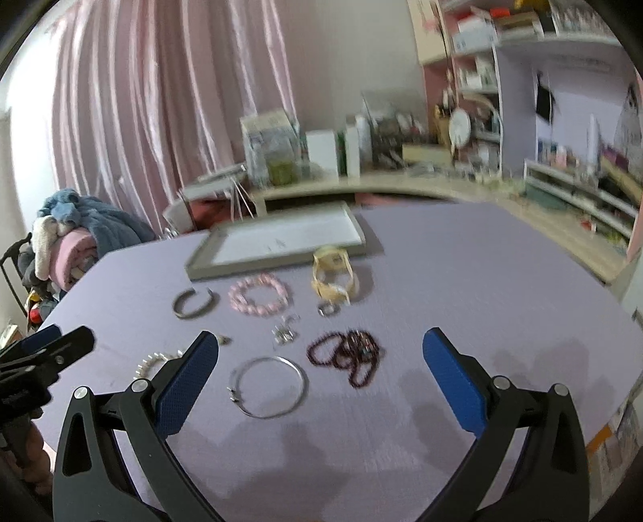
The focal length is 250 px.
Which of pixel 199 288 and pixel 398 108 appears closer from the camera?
pixel 199 288

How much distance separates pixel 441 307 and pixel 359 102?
3.829 ft

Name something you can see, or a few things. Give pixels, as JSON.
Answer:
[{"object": "silver bangle", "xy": [268, 387]}]

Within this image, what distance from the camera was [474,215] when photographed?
487mm

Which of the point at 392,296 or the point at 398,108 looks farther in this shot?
the point at 398,108

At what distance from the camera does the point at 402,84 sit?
3.312ft

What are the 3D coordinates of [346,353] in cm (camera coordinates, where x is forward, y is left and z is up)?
(23.2, -2.5, -9.1)

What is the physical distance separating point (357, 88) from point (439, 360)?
1.309m

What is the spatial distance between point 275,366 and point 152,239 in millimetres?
1320

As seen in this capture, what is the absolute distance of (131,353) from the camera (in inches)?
9.61

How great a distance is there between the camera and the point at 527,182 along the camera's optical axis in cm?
62.1

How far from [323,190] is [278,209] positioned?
18.4 centimetres

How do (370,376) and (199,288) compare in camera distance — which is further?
(199,288)

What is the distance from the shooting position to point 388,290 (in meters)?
0.309

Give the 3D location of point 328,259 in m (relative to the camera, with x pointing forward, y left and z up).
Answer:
(0.341, -0.009, 0.002)

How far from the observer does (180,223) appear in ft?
2.518

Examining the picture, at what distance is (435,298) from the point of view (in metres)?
0.282

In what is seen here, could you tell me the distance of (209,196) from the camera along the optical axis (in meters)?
1.060
